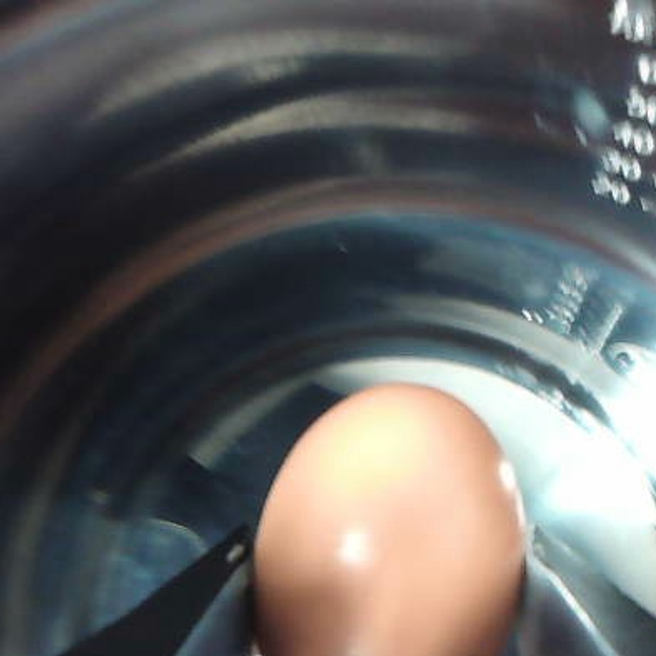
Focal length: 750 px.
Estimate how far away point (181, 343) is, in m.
0.181
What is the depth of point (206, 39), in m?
0.131
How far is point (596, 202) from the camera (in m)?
0.147
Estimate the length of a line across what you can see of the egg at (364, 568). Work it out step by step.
Real span ≈ 4.0 cm
Edge pixels: (254, 568), (523, 568)
Span in the image = 523 − 254 = 269 px
